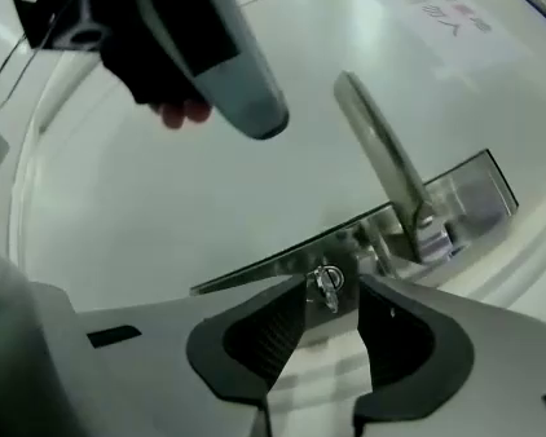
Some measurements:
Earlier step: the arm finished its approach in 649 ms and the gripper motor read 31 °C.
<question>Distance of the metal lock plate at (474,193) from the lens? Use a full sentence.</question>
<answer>Judging by eye, the metal lock plate at (474,193) is 11.6 centimetres from the camera.</answer>
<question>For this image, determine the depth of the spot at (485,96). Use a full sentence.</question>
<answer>In camera coordinates, the spot at (485,96) has a depth of 11.1 centimetres.</answer>
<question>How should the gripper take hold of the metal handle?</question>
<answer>Grip the bar firmly, then turn it gently.</answer>
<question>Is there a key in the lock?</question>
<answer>Yes, there's a key in it.</answer>
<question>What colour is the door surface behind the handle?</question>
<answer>It is white, with a slightly greenish tint.</answer>
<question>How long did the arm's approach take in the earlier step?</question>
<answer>649 ms</answer>
